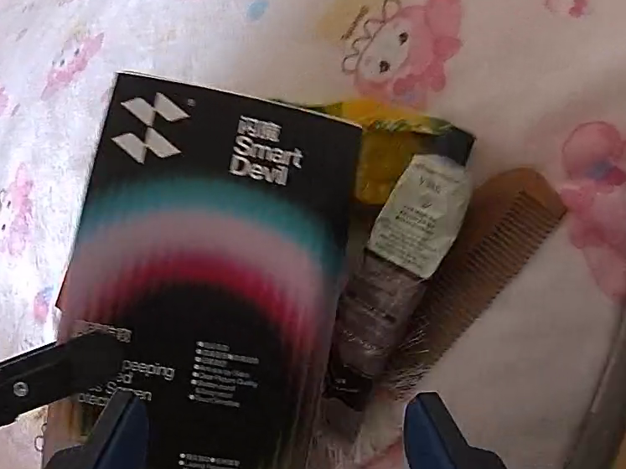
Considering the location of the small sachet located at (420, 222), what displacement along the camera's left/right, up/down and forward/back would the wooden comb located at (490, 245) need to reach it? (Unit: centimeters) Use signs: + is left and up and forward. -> (+3.3, +1.0, -0.1)
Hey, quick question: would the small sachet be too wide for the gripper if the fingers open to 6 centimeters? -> nope
